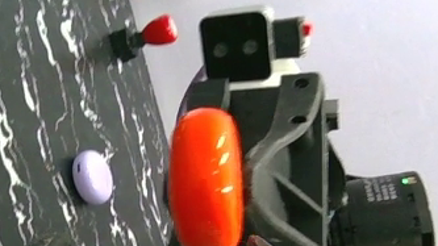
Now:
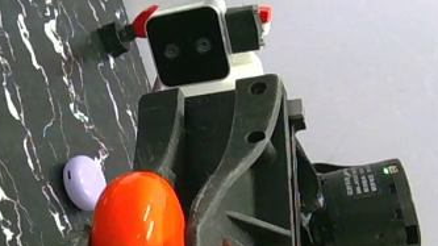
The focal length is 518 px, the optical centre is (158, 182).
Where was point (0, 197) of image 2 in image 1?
[14, 182]
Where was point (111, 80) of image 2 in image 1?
[118, 84]
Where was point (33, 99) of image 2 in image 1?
[48, 92]
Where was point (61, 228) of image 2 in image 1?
[68, 218]
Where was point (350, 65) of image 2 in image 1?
[348, 85]
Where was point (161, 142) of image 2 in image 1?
moved
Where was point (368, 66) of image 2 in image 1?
[366, 87]
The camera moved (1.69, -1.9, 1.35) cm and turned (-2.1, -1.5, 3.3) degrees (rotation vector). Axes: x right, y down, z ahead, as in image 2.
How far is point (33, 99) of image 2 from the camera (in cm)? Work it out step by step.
Match in image 1: (48, 92)
Lens distortion: small
With the camera's turn undone = (48, 92) rotated by (2.1, 1.5, -3.3) degrees = (56, 79)
Disparity in x = 56 - 33 = 23 px
Pixels from centre = 56 - 158 = -102 px
Depth = (focal length * move right - pixels from centre * move ahead) / disparity = (518 * 1.69 - (-102) * 1.35) / 23 = (875.42 - (-137.7)) / 23 = 1013.12 / 23 = 44.0 cm
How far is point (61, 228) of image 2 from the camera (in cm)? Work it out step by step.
Match in image 1: (68, 218)
Lens distortion: small
With the camera's turn undone = (68, 218) rotated by (2.1, 1.5, -3.3) degrees = (84, 204)
Disparity in y = 204 - 228 = -24 px
Pixels from centre = 204 - 182 = 22 px
Depth = (focal length * move down - pixels from centre * move ahead) / disparity = (518 * (-1.9) - 22 * 1.35) / (-24) = (-984.2 - 29.7) / (-24) = -1013.9 / (-24) = 42.2 cm
